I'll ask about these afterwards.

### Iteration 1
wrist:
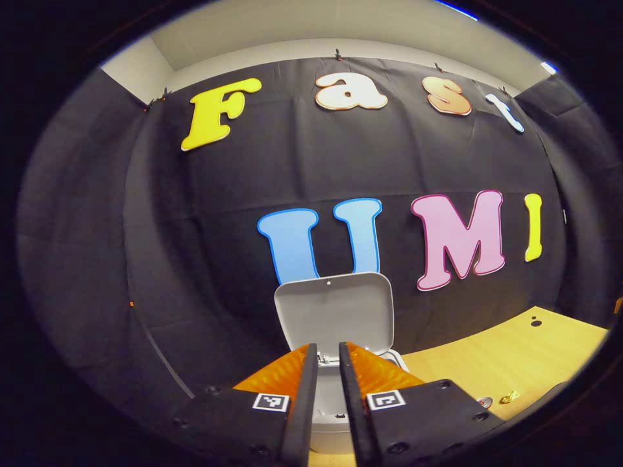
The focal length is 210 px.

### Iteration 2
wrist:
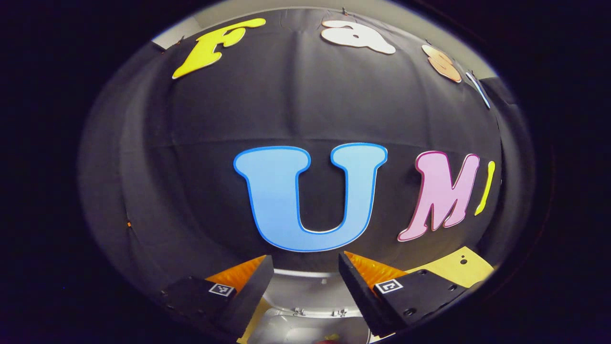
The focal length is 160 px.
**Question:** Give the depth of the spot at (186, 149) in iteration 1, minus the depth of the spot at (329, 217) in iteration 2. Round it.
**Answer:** 22 centimeters

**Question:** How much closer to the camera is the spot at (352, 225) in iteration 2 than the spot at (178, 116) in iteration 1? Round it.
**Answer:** 21 centimeters

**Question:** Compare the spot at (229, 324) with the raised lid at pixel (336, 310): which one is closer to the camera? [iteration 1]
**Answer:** The raised lid at pixel (336, 310)

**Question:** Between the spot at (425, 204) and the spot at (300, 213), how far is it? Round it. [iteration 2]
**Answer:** 36 centimeters

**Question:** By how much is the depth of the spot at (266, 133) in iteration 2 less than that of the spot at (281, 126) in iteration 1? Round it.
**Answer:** 25 centimeters

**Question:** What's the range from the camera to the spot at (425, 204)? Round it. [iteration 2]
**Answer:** 34 centimeters

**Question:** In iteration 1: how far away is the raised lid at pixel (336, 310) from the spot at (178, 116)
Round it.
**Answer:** 92 centimeters

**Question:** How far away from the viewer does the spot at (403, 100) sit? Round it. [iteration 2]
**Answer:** 29 centimeters

